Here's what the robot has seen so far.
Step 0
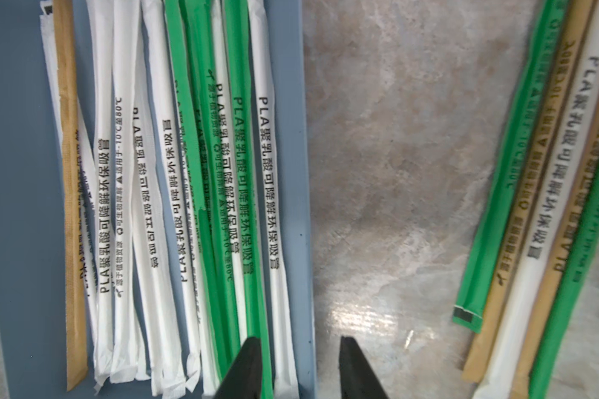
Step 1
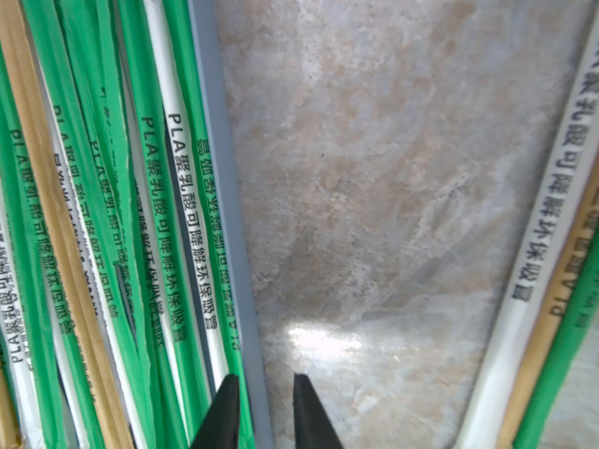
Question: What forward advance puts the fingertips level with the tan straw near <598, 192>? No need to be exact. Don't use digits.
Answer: three centimetres

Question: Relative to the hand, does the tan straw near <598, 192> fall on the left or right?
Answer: right

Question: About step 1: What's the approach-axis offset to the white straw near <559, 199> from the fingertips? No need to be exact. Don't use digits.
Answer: three centimetres

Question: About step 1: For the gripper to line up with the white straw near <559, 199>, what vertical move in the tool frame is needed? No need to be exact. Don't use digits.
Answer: five centimetres up

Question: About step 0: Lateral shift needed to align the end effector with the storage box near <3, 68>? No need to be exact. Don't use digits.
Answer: eighteen centimetres left

